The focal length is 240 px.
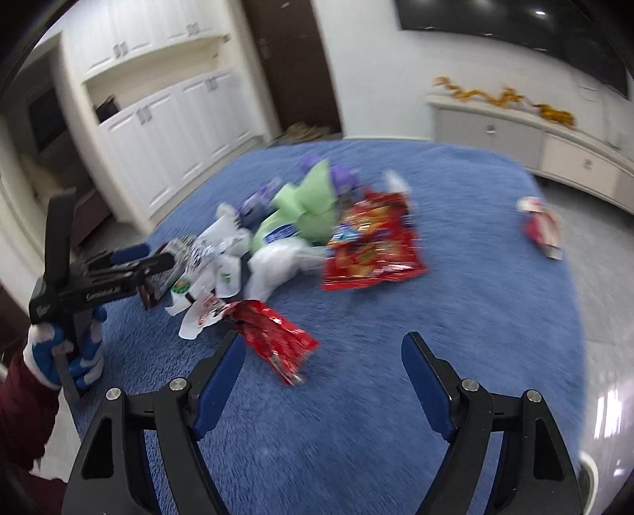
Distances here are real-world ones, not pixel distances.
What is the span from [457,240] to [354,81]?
150.6 centimetres

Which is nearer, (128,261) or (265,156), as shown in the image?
(128,261)

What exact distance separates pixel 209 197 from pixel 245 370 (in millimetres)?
329

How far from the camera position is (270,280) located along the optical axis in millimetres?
181

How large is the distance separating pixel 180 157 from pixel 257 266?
196.9 cm

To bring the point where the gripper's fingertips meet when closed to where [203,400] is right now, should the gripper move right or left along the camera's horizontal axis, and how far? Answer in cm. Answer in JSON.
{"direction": "left", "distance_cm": 3.9}

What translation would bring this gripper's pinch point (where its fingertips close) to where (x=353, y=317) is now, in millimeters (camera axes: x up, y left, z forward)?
(3, -20, 39)

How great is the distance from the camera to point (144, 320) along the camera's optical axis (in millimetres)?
214

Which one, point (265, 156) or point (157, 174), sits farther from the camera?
point (157, 174)

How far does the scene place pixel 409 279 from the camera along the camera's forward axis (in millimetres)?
178

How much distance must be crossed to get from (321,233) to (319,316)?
70 mm

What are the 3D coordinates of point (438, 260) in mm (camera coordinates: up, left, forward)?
(8, -94, 183)

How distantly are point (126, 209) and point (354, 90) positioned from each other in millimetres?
1796

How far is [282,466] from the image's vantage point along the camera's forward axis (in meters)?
0.107

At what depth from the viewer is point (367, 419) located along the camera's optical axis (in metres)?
0.119

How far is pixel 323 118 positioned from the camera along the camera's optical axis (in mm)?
1989

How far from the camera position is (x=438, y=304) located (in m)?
0.158

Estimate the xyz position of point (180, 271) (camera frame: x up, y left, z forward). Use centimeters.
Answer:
(-0.2, 15.9, 24.0)

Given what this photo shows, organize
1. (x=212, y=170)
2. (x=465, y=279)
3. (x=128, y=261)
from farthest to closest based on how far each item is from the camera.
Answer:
(x=212, y=170), (x=128, y=261), (x=465, y=279)

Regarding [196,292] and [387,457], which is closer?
[387,457]

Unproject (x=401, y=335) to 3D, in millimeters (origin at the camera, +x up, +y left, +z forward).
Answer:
(-43, -52, 150)

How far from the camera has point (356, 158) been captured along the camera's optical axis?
339mm

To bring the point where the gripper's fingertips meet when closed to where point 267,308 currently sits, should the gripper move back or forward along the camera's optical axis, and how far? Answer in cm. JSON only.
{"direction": "forward", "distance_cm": 2.6}

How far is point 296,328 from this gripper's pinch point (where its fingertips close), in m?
0.022

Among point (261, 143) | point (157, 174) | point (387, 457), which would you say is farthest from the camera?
point (261, 143)

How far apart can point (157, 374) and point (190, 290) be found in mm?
85

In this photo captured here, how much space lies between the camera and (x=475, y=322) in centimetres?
14.1
